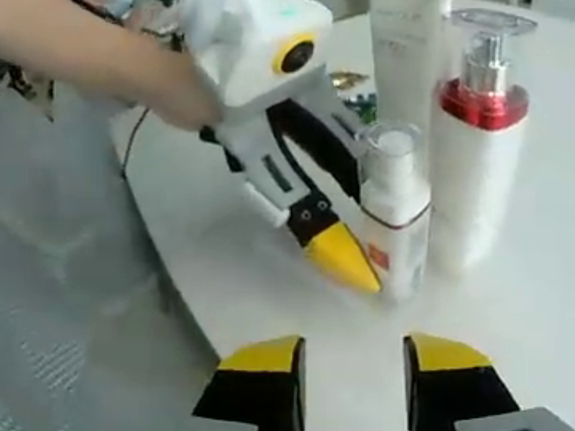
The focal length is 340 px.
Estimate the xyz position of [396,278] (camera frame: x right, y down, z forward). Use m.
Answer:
(0.059, 0.036, 0.178)

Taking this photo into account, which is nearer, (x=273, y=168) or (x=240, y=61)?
(x=240, y=61)

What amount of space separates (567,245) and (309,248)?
200 millimetres

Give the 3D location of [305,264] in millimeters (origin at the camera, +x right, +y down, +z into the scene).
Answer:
(13, 36, 251)

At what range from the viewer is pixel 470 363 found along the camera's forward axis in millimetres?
76

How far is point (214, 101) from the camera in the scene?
186mm

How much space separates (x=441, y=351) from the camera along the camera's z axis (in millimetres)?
85

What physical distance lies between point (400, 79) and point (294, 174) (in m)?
0.080

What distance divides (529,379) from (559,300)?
63mm

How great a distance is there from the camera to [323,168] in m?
0.229

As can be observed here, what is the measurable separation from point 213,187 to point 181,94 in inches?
5.75

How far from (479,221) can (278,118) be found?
0.142m

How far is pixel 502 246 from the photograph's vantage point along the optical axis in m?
0.213

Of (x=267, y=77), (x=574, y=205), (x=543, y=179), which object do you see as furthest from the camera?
(x=543, y=179)

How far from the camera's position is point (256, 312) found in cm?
23.0

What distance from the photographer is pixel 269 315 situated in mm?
226

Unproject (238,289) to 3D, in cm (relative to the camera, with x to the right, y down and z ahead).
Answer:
(-3.7, 5.5, 24.8)

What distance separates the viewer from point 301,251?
0.854 ft

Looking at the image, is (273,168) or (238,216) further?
(238,216)

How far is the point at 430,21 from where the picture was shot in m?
0.129

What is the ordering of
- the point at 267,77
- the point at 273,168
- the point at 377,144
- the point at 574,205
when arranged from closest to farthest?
1. the point at 377,144
2. the point at 267,77
3. the point at 273,168
4. the point at 574,205

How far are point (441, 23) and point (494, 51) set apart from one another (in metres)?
0.030

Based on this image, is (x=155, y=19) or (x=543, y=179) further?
(x=155, y=19)
